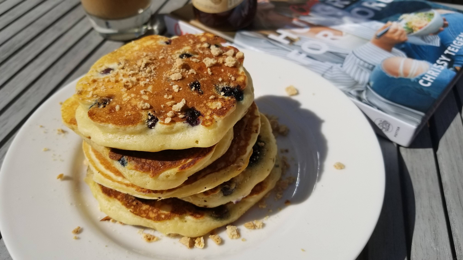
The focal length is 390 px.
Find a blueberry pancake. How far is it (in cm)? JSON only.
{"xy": [174, 209], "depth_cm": 22.9}
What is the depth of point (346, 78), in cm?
31.6
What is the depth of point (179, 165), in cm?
20.2
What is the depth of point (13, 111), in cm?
32.3
